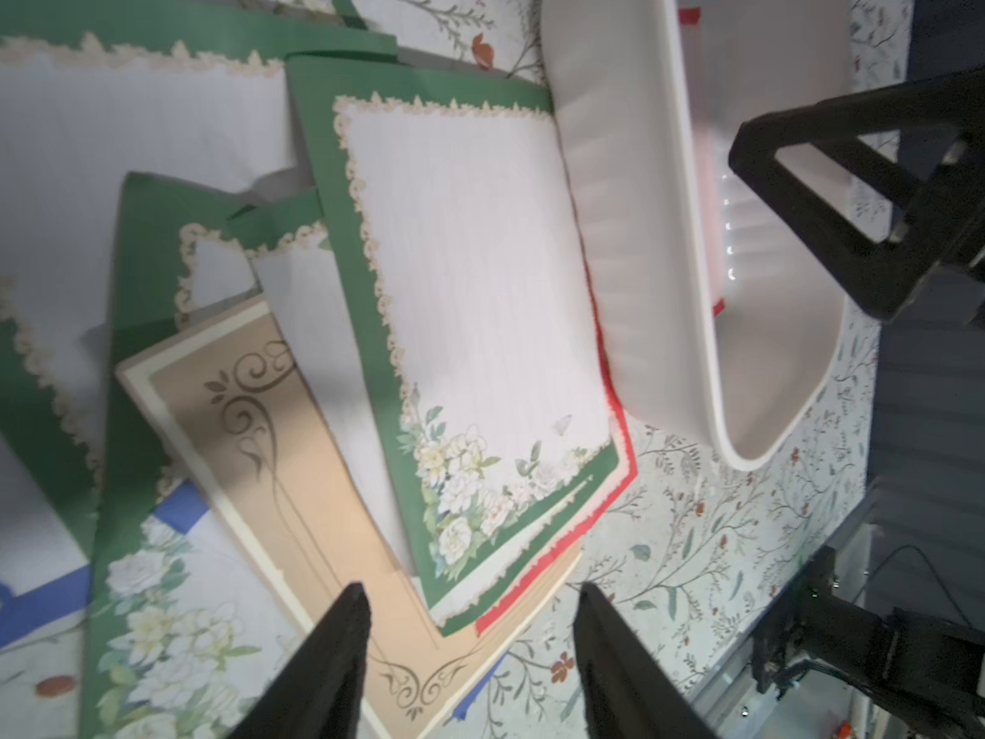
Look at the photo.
distance from fingertips to the top green sheet at pixel (479, 301): 9.4 cm.
